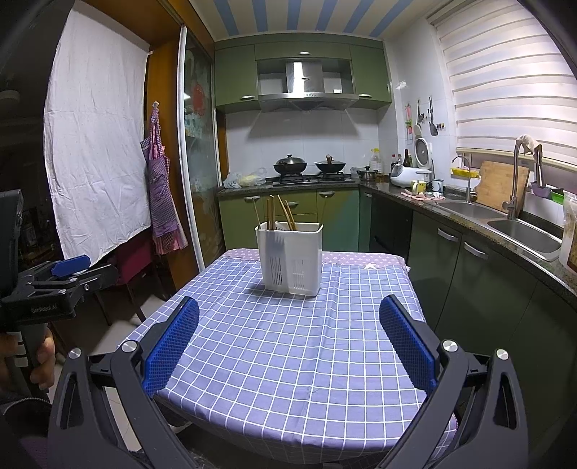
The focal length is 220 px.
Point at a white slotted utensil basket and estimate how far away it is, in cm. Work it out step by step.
Position in the image: (291, 256)
Opposite edges: (259, 257), (321, 259)
Span in pixels = sqrt((321 - 259)**2 + (259 - 257)**2) = 62 px
Actual span ~ 14.1 cm
Distance = focal length * actual span / span in pixels = 220 * 14.1 / 62 = 50.0 cm
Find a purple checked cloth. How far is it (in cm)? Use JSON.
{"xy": [293, 378], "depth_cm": 29.1}
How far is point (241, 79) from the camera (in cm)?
167.2
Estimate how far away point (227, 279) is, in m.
0.602
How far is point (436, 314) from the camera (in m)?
0.856
